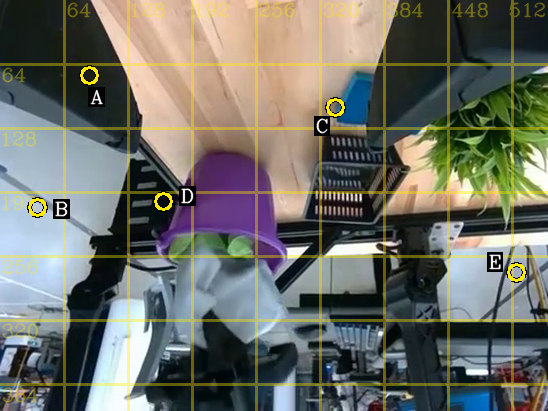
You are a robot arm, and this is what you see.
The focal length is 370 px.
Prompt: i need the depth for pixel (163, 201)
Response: 762 mm

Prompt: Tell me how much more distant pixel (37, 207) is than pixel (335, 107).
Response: 2082 mm

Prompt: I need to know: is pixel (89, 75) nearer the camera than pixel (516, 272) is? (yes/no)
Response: Yes

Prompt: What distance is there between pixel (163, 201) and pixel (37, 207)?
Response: 2206 mm

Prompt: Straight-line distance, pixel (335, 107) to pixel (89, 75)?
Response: 362 mm

